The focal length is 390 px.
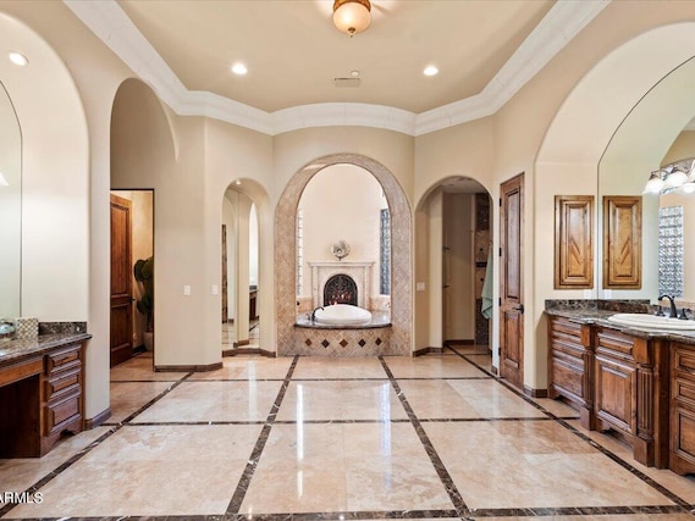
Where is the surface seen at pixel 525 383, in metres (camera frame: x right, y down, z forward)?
(1.95, 1.35, 4.23)

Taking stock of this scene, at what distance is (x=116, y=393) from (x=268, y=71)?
158 inches

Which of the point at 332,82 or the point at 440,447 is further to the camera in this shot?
the point at 332,82

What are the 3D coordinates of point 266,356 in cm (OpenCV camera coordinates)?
(-124, 149, 594)

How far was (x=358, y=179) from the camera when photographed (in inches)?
368

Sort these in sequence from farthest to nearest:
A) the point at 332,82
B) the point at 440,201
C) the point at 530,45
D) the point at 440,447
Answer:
the point at 440,201 → the point at 332,82 → the point at 530,45 → the point at 440,447

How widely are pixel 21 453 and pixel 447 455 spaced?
3.10 m

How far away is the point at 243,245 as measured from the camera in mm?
6562

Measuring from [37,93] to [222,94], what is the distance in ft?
7.69

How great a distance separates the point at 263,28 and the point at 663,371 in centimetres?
429

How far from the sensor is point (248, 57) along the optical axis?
415 centimetres

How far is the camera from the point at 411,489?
7.88 ft

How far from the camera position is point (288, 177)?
582 centimetres

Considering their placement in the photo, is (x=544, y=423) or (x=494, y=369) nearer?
(x=544, y=423)

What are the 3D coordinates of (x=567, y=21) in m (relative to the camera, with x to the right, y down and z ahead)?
(1.91, -2.09, 3.36)

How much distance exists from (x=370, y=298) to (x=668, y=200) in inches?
249

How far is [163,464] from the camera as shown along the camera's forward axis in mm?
2699

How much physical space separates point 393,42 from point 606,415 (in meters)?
3.87

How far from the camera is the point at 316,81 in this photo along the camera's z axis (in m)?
4.74

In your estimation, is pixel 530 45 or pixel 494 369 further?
pixel 494 369

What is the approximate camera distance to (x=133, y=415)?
3.59 metres

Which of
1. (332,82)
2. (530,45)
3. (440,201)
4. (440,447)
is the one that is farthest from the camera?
(440,201)

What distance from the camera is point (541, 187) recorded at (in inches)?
159
